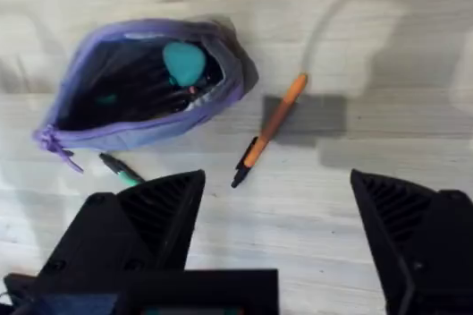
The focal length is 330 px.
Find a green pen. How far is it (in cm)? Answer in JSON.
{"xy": [122, 171], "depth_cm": 39.4}
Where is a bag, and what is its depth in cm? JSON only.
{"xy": [121, 108], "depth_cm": 32.9}
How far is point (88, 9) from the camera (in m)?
0.34
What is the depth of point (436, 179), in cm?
31.1
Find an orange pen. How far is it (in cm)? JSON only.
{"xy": [260, 141], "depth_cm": 33.4}
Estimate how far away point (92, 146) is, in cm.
29.5
